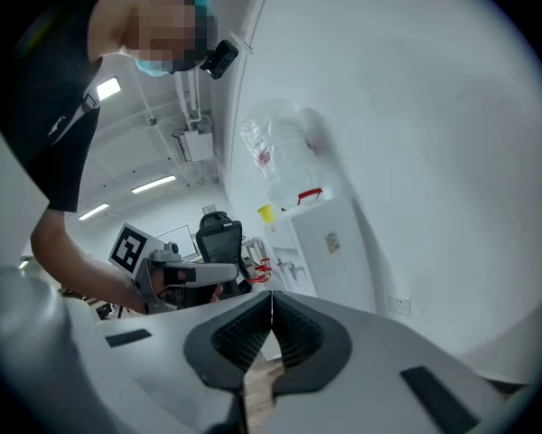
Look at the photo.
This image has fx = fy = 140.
Find the depth of point [223, 133]. In feet, please. Leave out the unit. 7.2
How much farther from the camera is point [195, 178] than point [252, 234], in feet? Leave out the unit. 5.2
Need the closer of point [247, 164] and point [277, 300] to the camera. point [277, 300]
Checking: how far is point [236, 121] from point [247, 164], in feet? Leave out the unit. 1.8
